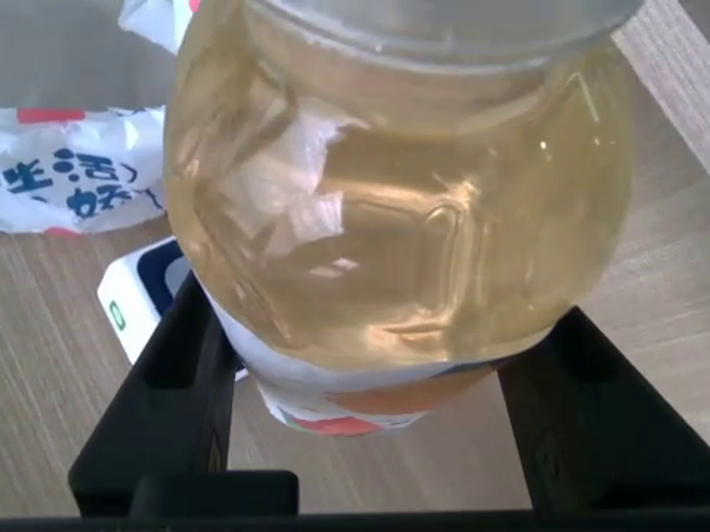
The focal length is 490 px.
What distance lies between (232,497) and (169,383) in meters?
0.026

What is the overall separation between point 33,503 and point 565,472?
277 millimetres

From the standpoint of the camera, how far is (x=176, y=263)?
0.875 feet

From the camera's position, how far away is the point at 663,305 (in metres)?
0.405

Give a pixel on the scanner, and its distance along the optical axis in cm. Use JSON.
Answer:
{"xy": [139, 288], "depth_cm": 25.4}

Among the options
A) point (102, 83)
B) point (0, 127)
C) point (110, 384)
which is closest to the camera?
point (0, 127)

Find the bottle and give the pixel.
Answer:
[391, 222]

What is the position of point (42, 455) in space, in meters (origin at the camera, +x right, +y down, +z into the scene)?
(-0.172, 0.105, 0.251)

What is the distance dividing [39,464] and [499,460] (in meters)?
0.331

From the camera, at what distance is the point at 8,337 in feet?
0.859

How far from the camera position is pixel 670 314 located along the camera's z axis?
0.403 metres

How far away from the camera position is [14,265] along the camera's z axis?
276 millimetres

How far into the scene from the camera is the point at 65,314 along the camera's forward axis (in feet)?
0.922

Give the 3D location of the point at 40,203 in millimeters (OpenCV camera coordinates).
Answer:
(-164, -33, 239)

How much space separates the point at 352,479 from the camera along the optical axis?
13.20 inches

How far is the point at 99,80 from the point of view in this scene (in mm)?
338

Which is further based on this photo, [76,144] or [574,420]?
[76,144]

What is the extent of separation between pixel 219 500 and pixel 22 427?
0.848 feet

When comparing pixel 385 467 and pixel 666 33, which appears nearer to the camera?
pixel 666 33
